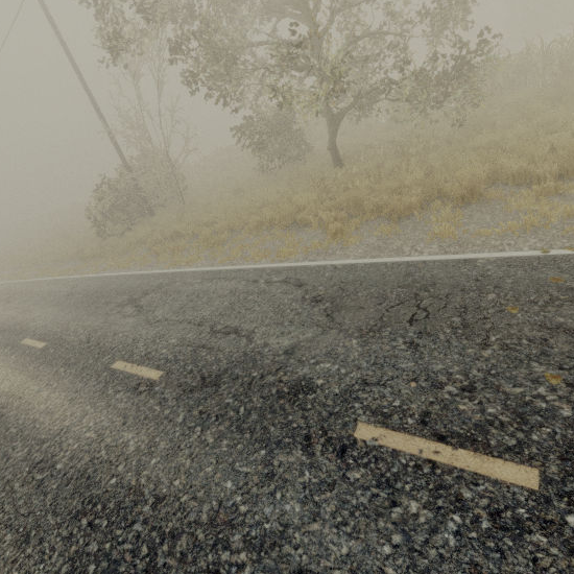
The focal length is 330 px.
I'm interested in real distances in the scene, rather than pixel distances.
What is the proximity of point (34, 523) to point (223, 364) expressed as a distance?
9.45ft

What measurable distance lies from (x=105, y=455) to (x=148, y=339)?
264cm

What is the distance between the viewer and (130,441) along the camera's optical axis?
4.42 meters

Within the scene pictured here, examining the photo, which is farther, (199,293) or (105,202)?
(105,202)

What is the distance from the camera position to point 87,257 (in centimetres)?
1678

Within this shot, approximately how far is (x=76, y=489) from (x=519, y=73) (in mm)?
19914

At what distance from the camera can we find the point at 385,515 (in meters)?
2.69

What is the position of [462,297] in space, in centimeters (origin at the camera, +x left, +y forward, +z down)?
(-243, 462, 15)

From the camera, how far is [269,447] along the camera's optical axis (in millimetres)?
3604

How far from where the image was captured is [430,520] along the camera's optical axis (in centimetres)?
255

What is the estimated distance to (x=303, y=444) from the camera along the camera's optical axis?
3494 mm

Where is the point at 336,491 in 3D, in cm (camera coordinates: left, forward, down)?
(-45, 298, 185)

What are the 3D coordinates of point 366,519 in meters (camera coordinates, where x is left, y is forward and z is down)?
(-0.66, 2.71, 1.92)

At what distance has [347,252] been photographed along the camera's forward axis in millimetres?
7503

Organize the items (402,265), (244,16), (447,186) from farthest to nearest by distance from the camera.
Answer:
1. (244,16)
2. (447,186)
3. (402,265)

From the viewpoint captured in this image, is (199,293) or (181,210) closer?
(199,293)

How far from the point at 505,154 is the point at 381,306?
21.9 ft

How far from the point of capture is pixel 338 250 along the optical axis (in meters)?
7.71

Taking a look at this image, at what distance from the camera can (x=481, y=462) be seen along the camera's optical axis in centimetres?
276

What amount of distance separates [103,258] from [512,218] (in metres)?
15.7

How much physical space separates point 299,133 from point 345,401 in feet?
52.0

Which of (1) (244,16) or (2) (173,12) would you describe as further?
(1) (244,16)

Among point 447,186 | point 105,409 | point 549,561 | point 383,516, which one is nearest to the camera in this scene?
point 549,561
